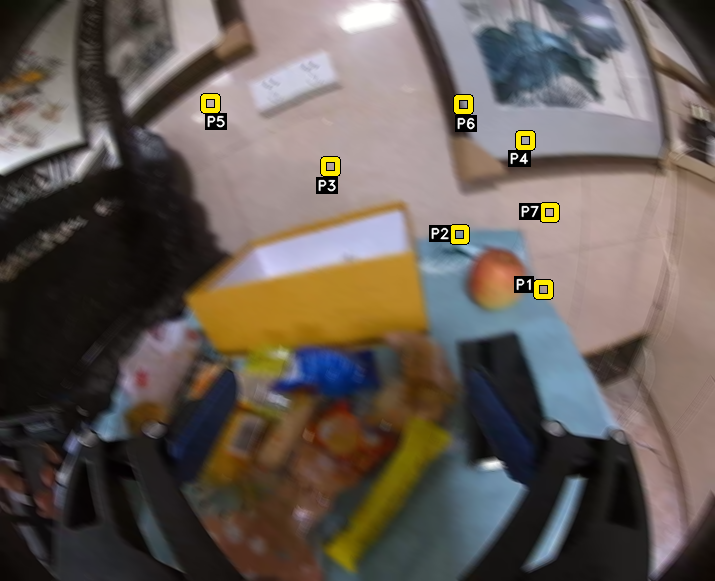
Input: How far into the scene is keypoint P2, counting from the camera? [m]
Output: It's roughly 0.485 metres from the lens.
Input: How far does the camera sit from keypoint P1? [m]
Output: Keypoint P1 sits about 0.575 metres away.
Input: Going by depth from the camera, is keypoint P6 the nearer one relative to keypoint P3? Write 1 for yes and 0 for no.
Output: 1
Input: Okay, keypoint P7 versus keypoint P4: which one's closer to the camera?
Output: Keypoint P4 sits closer.
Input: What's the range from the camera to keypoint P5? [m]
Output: 0.437 metres or so.
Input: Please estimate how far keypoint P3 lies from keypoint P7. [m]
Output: 0.485 metres
